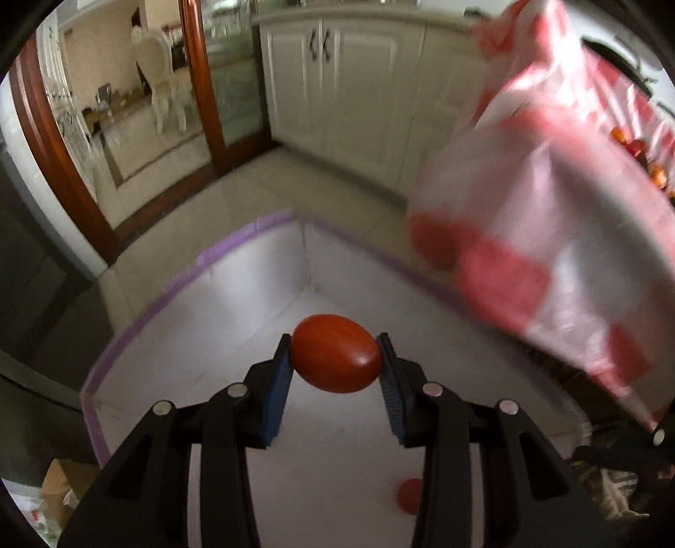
Relative to the camera, pixel x=160, y=159 is deeper than pixel x=375, y=352 by 124.5 centimeters.
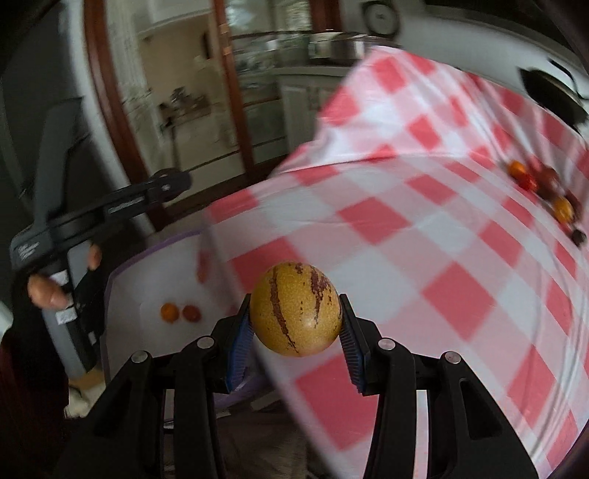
Relative to the camera, pixel x=333, y=58 is deeper than pixel x=294, y=173 by 55.1 centimeters.
